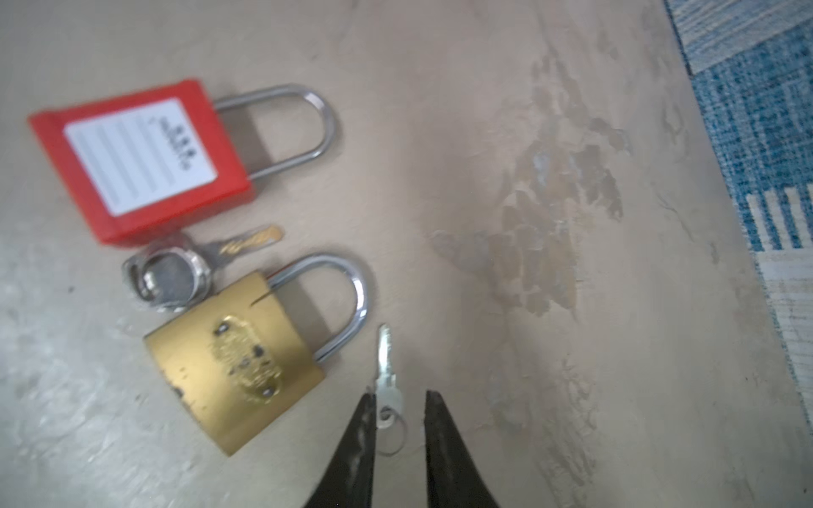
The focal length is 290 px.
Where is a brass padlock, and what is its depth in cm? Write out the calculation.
Pixel: (238, 364)
Edge pixels: (234, 283), (309, 390)
Apparent size = √((309 - 234)² + (390 - 283)²) = 131 px
Physical size ≈ 4.6 cm
Depth = focal length · physical size / apparent size = 290 · 4.6 / 131 = 10.2 cm
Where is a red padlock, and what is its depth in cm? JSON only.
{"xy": [142, 154], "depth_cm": 8.8}
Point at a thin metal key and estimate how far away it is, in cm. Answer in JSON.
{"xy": [170, 272], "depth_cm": 10.4}
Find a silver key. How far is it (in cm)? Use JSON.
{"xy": [388, 394], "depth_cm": 13.5}
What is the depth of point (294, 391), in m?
0.106
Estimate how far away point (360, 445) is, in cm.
7.1
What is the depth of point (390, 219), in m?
0.142
